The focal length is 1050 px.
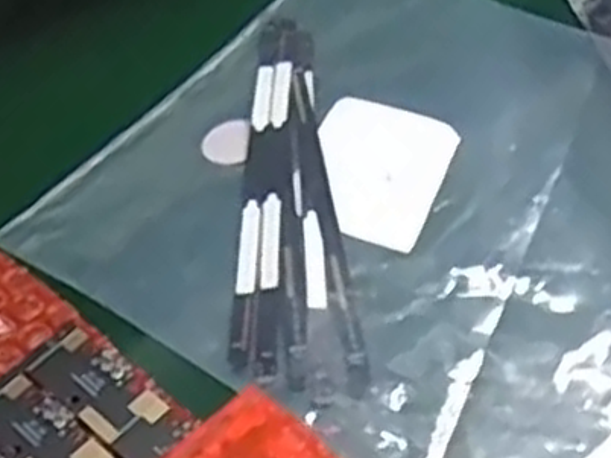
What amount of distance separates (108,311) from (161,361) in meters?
0.026

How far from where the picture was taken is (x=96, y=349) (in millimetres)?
337

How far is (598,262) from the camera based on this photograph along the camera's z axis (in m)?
0.360

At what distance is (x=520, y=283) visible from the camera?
354 millimetres

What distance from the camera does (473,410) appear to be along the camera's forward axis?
0.326 meters

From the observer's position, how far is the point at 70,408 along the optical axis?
12.82 inches

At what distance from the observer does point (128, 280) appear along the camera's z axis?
14.01 inches

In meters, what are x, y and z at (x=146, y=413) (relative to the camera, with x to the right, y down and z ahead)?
(-0.048, 0.056, 0.325)

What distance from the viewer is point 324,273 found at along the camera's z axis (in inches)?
14.03

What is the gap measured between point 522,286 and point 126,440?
139mm

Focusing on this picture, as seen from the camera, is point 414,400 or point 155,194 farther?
point 155,194

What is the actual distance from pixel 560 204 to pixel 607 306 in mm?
45

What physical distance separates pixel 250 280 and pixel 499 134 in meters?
0.111

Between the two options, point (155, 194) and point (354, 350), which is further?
point (155, 194)

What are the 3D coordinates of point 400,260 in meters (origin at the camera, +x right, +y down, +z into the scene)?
(0.033, 0.011, 0.361)

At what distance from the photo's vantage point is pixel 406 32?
0.427 metres

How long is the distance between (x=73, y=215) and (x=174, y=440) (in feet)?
0.317

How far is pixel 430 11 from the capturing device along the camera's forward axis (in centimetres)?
43.4

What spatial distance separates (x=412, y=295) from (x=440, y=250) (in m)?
0.021

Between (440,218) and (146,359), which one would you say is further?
(440,218)

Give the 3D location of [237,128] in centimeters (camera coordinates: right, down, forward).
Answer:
(-2.4, -3.6, 39.9)
